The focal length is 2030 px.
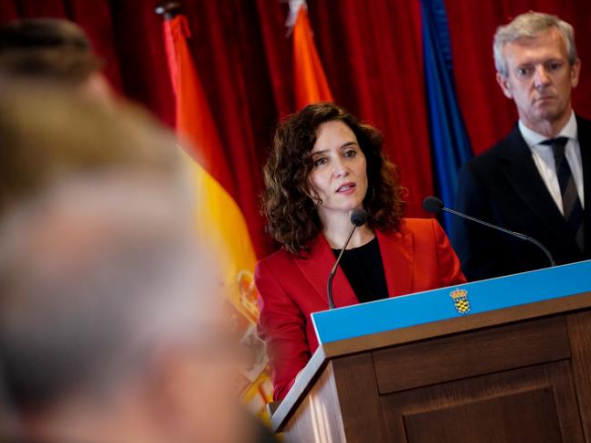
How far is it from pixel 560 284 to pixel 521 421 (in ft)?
1.24

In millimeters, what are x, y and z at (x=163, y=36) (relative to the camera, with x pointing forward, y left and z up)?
(9652, 629, 876)

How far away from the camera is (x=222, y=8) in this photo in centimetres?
974

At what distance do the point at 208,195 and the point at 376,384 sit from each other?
4.25 meters

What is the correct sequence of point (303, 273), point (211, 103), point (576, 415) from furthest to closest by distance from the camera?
point (211, 103)
point (303, 273)
point (576, 415)

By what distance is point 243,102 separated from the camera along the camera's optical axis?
9611mm

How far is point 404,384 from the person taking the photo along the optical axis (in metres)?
4.78

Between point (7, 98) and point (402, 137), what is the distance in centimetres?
897

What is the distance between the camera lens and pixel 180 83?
9.23 meters

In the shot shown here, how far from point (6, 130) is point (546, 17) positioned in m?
7.48

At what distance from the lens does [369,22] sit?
393 inches

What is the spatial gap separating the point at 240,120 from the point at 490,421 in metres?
4.97

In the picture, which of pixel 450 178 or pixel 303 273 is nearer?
pixel 303 273

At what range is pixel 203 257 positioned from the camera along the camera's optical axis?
33.9 inches

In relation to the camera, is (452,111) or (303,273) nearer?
(303,273)

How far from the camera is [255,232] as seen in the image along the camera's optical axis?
9.32m

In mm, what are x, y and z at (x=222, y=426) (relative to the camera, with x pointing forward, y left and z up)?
(824, 30, -83)

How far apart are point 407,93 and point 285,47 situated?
2.16 ft

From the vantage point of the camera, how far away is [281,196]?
7.20 metres

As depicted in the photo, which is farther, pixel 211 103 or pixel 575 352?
pixel 211 103

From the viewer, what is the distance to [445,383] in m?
4.83

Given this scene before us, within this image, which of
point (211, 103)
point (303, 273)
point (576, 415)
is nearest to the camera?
point (576, 415)

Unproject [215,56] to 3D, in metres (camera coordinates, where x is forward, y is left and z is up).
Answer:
(9.61, 0.38, 0.78)
